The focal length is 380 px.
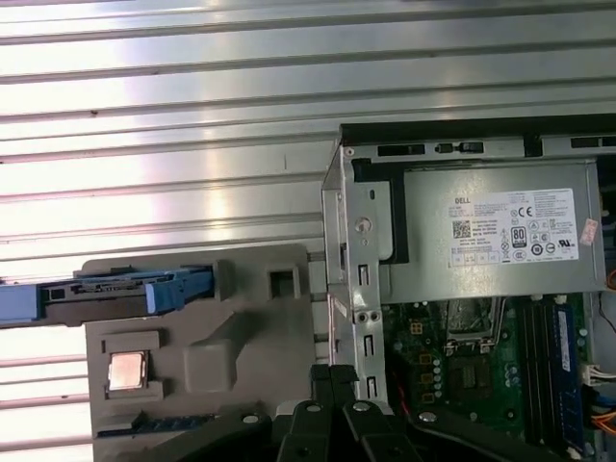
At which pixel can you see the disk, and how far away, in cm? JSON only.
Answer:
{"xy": [116, 290], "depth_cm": 22.0}

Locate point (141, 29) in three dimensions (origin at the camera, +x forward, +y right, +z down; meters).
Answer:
(0.385, -0.167, -0.210)

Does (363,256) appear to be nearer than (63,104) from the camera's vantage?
Yes

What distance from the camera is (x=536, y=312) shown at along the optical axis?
1.174 feet

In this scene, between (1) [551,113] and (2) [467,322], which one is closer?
(2) [467,322]

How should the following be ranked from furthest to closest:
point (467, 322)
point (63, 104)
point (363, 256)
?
point (63, 104) > point (467, 322) > point (363, 256)

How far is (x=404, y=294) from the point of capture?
0.22m

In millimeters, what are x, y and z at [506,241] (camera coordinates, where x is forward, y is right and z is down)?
(223, 118, 3)

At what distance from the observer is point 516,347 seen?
14.28 inches

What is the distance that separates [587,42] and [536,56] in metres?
0.06

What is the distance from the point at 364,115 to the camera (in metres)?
0.39

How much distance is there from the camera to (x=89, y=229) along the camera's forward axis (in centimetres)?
37.6

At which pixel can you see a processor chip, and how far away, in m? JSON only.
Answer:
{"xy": [126, 370], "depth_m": 0.353}

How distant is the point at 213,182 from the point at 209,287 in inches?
4.48

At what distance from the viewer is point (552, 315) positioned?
0.35 m

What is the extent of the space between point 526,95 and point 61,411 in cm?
56.4

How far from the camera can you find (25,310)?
21.4 centimetres

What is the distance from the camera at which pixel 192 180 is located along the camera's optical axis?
1.245 ft

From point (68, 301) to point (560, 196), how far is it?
0.29m
